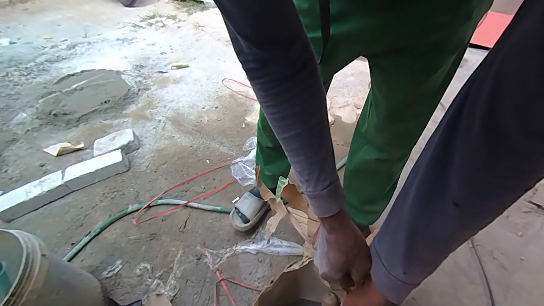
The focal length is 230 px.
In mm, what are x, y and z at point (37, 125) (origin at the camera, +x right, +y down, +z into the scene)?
(-1595, -187, 1573)

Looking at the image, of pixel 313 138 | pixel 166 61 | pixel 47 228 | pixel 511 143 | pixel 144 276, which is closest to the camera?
pixel 511 143

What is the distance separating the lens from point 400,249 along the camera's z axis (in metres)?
0.286

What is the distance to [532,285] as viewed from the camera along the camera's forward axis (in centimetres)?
78.1

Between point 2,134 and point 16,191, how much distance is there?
820 millimetres

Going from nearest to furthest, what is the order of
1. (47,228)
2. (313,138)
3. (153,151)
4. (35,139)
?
(313,138)
(47,228)
(153,151)
(35,139)

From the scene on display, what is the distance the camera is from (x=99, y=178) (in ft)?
3.868

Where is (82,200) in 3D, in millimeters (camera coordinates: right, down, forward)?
(-915, 230, 1114)

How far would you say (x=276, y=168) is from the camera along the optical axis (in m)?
0.902

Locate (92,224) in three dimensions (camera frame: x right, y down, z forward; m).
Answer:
(-0.794, 0.318, 1.023)

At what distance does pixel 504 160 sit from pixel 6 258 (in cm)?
97.5

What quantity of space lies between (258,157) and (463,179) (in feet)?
2.340

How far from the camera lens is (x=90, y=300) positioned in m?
0.742

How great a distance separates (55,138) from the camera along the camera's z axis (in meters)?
1.498

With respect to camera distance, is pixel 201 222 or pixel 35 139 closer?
pixel 201 222

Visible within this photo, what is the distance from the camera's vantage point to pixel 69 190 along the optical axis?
114.0 cm

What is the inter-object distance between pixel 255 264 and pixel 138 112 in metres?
1.342

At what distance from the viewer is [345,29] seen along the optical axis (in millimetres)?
508

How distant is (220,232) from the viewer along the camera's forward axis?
0.958 meters

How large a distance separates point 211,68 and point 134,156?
1065mm

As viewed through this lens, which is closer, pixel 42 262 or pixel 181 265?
pixel 42 262

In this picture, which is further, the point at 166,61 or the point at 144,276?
the point at 166,61

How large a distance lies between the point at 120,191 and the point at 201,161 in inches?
15.91
